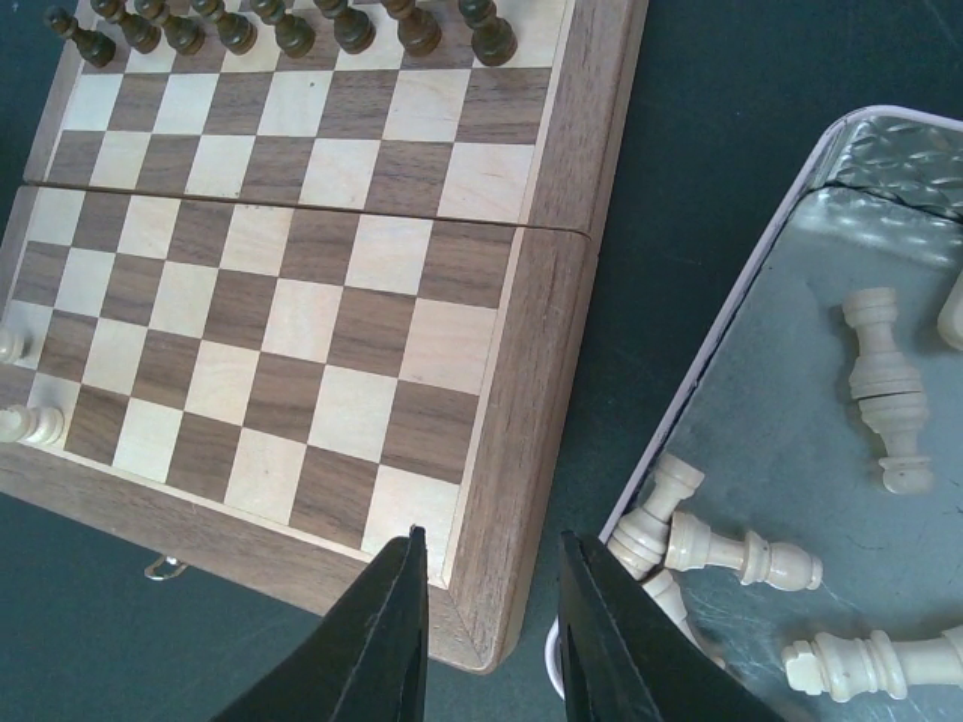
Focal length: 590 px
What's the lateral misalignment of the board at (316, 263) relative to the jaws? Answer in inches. left: 2.6
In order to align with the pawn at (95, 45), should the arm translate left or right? left
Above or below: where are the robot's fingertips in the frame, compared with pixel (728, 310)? below
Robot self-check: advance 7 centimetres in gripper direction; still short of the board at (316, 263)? yep
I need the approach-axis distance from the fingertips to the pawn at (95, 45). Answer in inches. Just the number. 9.5
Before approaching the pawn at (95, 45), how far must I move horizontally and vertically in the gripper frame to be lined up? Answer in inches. left: 7.4, up: 3.4
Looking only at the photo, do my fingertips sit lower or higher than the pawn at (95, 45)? lower
